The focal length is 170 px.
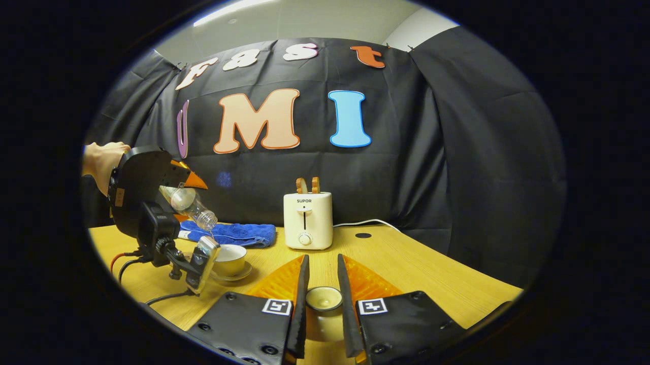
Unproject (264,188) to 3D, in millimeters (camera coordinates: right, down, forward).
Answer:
(-237, 7, 609)

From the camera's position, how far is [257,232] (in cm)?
44.7

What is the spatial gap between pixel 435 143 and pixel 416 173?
0.608ft

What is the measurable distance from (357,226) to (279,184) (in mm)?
370

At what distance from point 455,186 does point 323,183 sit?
551 mm

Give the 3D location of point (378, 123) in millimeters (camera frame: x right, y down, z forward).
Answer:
(224, -300, 603)

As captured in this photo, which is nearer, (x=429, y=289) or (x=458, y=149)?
(x=429, y=289)

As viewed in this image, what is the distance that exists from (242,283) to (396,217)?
61.6cm

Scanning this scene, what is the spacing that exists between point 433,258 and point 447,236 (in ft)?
1.273

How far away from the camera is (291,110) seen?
58.0 centimetres

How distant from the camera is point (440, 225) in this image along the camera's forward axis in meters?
0.556

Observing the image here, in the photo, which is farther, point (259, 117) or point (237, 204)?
point (237, 204)

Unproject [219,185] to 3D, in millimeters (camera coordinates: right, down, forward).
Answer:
(-454, -5, 595)

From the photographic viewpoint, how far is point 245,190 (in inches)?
23.88

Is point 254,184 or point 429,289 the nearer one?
point 429,289

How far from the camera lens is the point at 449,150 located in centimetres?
52.2

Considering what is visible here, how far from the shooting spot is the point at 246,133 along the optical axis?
56.3 centimetres

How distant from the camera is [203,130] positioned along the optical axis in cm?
54.7

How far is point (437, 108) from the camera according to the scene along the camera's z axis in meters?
0.542

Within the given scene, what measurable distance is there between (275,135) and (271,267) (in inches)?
20.45

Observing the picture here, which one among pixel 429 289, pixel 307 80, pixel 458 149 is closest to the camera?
pixel 429 289

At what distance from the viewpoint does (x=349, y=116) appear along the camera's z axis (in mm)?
600

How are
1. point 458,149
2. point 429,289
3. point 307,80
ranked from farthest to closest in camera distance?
point 307,80 → point 458,149 → point 429,289
